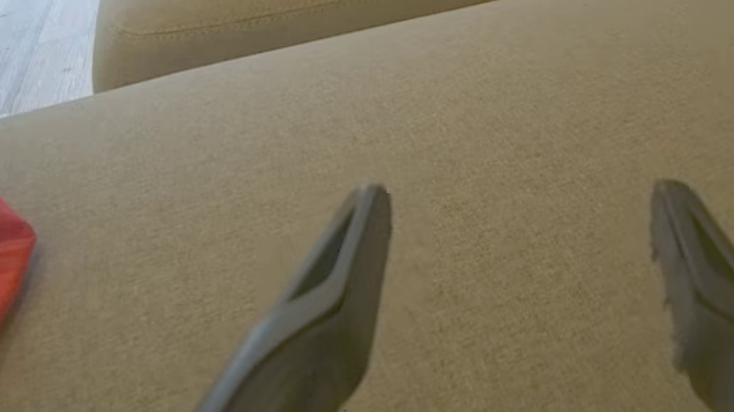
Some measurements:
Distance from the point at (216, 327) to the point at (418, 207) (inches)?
3.4 inches.

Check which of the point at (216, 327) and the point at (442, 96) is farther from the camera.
The point at (442, 96).

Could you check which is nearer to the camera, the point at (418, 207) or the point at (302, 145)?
The point at (418, 207).

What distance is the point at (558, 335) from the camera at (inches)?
8.6 inches.

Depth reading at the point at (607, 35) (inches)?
14.7 inches.

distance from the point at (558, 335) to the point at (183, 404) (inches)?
4.8 inches.

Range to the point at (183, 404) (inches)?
9.0 inches.

